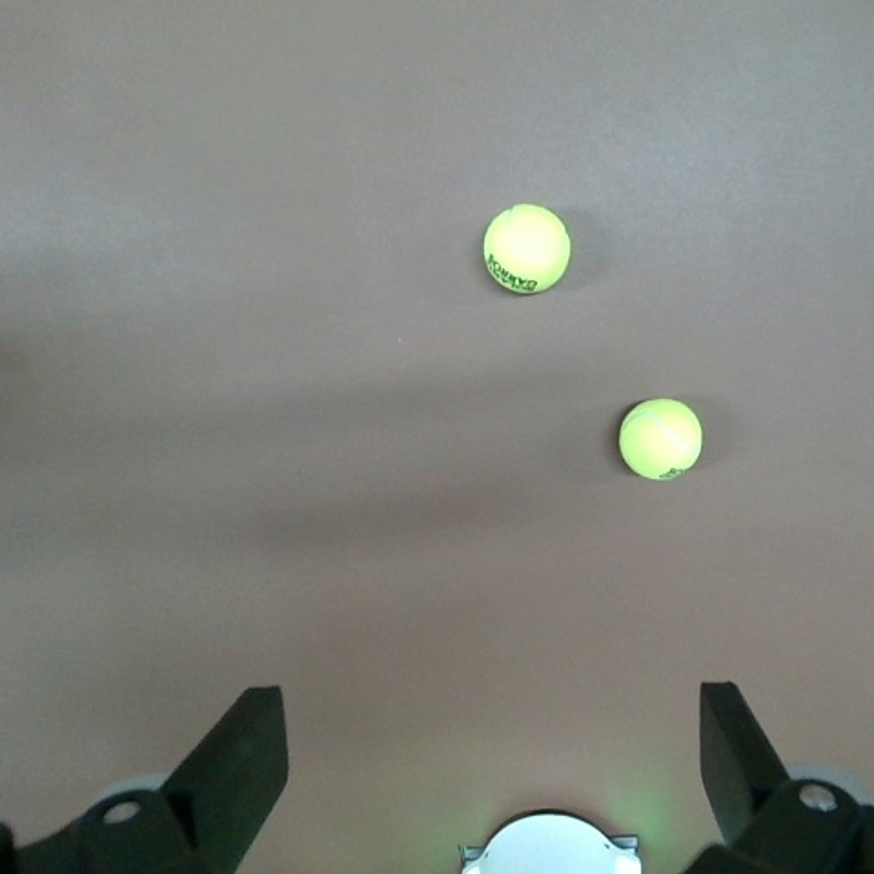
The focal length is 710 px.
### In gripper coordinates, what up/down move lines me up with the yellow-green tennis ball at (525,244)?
Up 16.3 centimeters

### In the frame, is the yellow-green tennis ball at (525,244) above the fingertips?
Yes

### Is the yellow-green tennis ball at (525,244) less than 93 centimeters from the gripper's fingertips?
Yes

